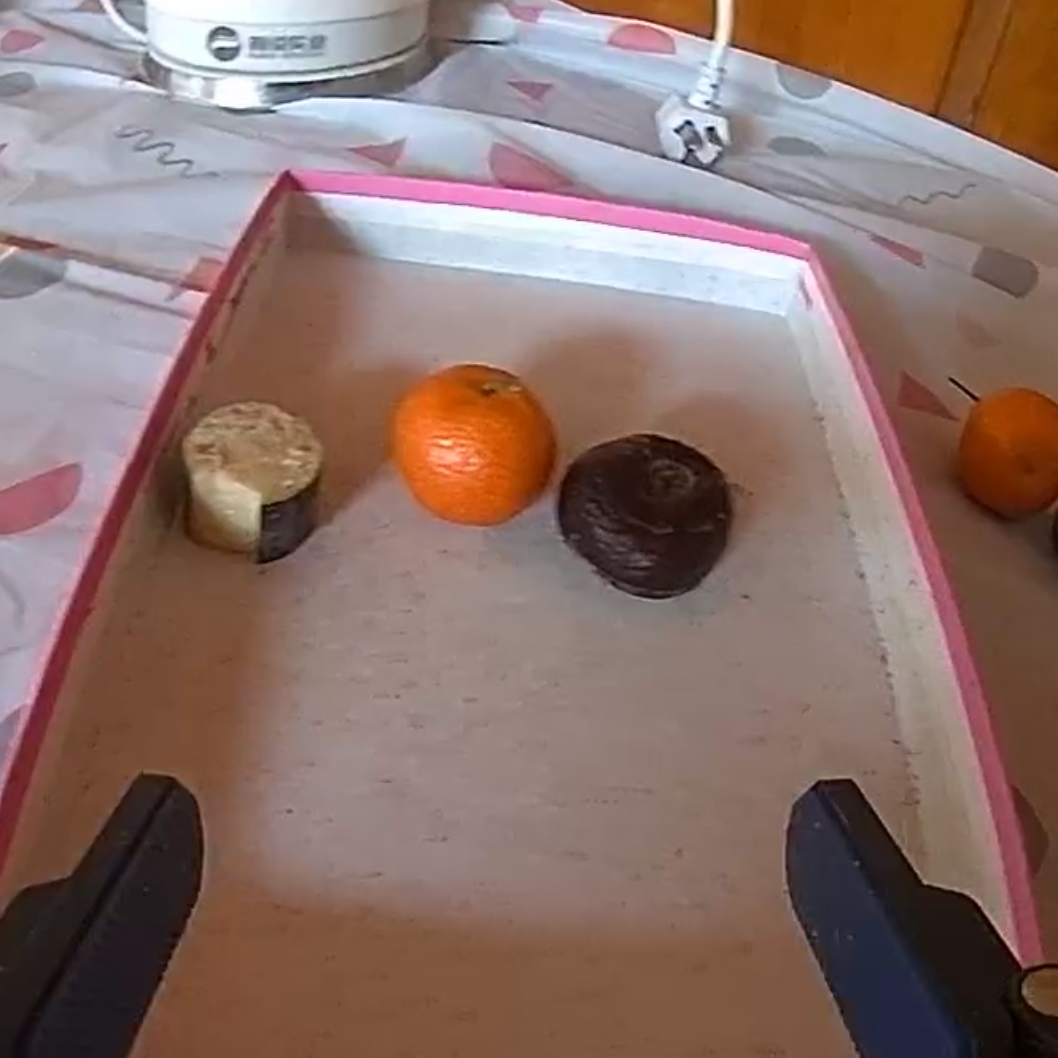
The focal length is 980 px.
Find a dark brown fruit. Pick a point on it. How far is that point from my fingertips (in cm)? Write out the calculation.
Where the fingertips would meet: at (487, 782), depth ≈ 13.1 cm
Dark brown fruit: at (645, 506), depth ≈ 22.7 cm
Forward = object depth − fingertip depth = 22.7 − 13.1 = 9.6 cm
Right of the fingertips ≈ 3.7 cm
Down from the fingertips ≈ -4.0 cm
Distance = √(forward² + right² + down²) = √(9.6² + 3.7² + (-4.0)²) = 11.0 cm
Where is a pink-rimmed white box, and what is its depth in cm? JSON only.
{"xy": [495, 988], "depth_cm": 16.7}
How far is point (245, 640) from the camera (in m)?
0.21
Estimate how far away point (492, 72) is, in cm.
47.6
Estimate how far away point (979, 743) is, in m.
0.18
